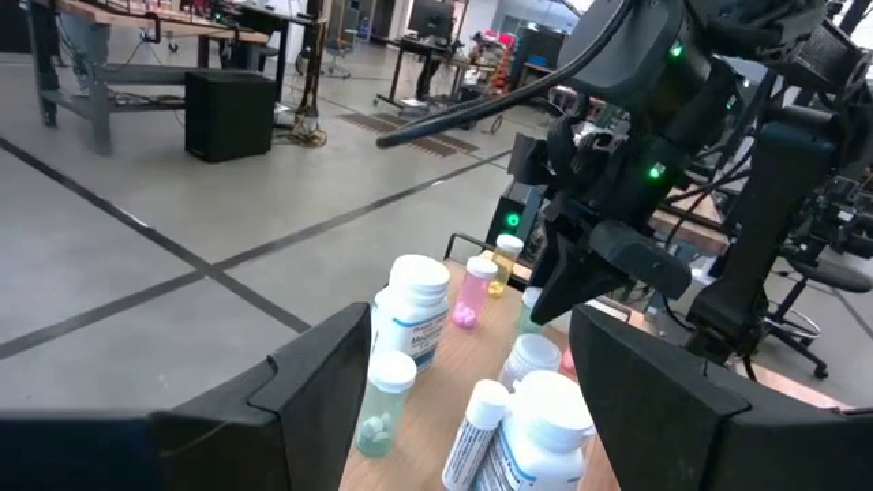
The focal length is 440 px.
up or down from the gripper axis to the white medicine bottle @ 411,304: down
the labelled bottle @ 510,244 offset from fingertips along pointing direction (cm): 32.2
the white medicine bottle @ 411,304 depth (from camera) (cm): 29.5
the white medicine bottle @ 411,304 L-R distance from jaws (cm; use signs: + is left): 2.9
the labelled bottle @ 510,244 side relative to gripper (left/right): right
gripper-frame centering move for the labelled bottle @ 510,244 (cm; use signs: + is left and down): -6.0, 9.2
